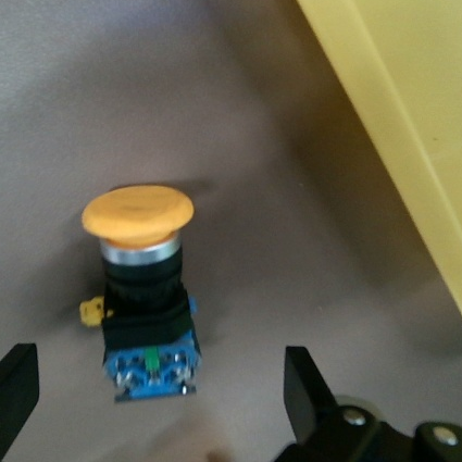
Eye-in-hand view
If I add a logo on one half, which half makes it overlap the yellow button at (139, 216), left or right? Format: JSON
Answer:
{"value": "left"}
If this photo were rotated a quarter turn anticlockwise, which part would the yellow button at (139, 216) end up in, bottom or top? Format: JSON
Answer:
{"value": "bottom"}
